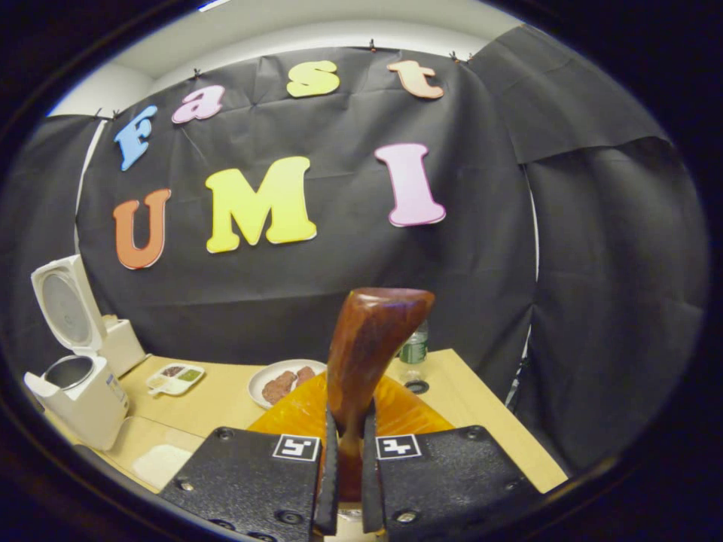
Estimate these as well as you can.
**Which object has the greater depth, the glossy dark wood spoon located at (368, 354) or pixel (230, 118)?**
Pixel (230, 118).

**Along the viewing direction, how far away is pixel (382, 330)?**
8 centimetres.

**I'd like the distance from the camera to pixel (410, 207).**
68 centimetres.

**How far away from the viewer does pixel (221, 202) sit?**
66 centimetres.

